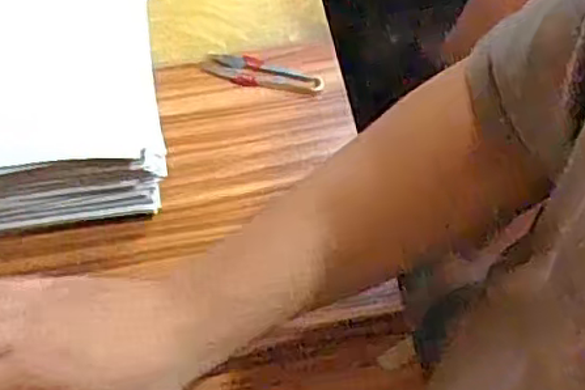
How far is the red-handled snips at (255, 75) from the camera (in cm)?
65.3
